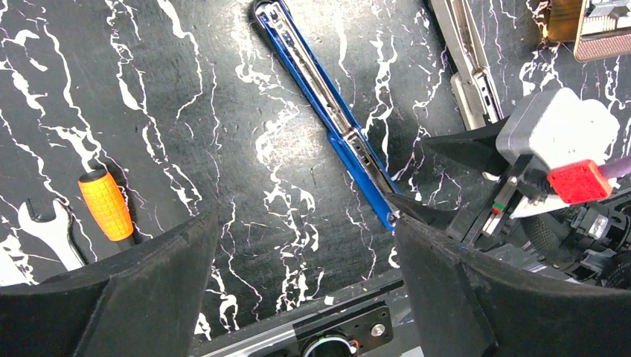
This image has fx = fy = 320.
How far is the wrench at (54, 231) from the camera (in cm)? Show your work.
True size ≈ 3.3 cm
Edge pixels: (45, 242), (69, 216)
Size in the image = √((69 − 45)² + (242 − 216)²) = 35 px
Distance from the camera = focal length × true size ÷ size in the image = 320 × 3.3 ÷ 35 = 30.2 cm
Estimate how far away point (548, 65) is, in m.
0.382
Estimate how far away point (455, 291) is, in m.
0.088
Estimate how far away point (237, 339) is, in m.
0.389
